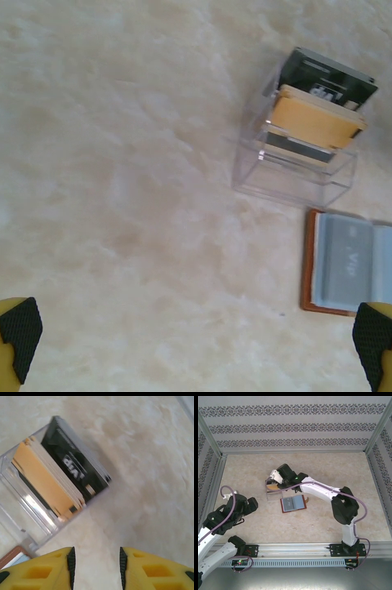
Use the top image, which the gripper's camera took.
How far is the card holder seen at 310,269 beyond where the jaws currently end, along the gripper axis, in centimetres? To be level with the card holder seen at 310,269, the gripper must still advance 19.1 cm.
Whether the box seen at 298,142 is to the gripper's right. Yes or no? yes
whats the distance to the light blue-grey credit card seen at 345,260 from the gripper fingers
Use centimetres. The light blue-grey credit card seen at 345,260 sits 28.6 cm from the gripper's fingertips.
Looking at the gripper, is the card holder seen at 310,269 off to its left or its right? To line up with the card holder seen at 310,269, the gripper must shift right.
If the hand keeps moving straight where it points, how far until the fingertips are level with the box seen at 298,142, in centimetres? Counting only the direction the gripper points, the box seen at 298,142 is ahead of the jaw tips by 23.4 cm.
